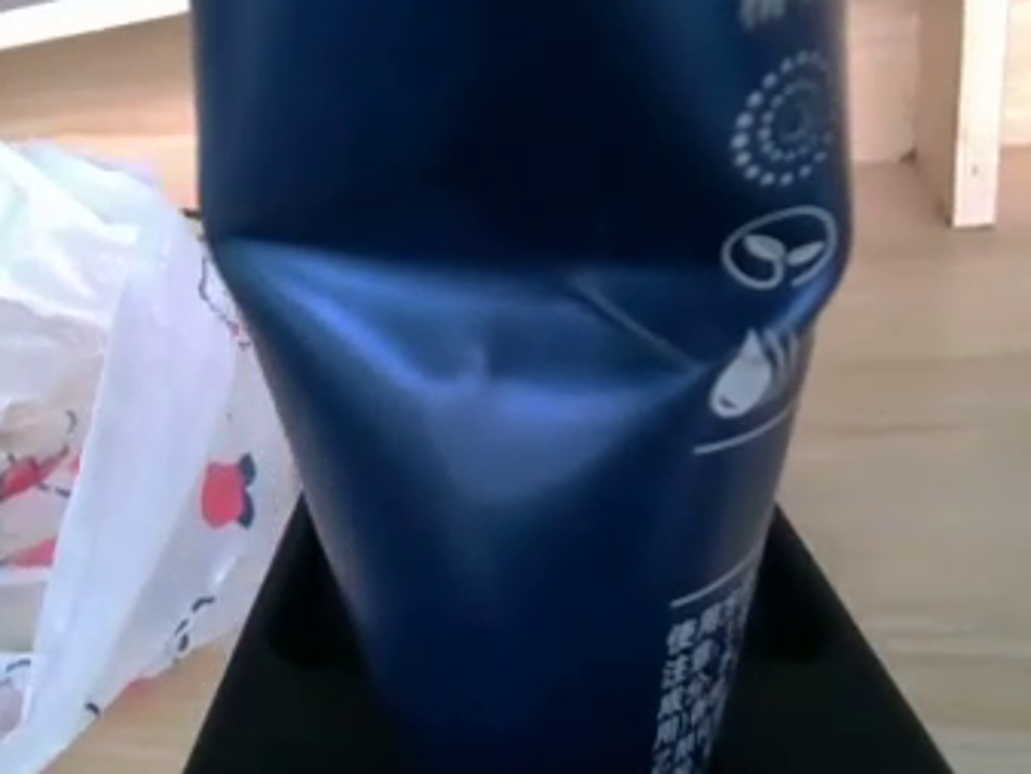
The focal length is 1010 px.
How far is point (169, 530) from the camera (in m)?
0.29
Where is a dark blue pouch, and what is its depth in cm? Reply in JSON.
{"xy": [518, 32], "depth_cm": 4.4}
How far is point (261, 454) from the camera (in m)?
0.35
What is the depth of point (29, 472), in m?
0.43
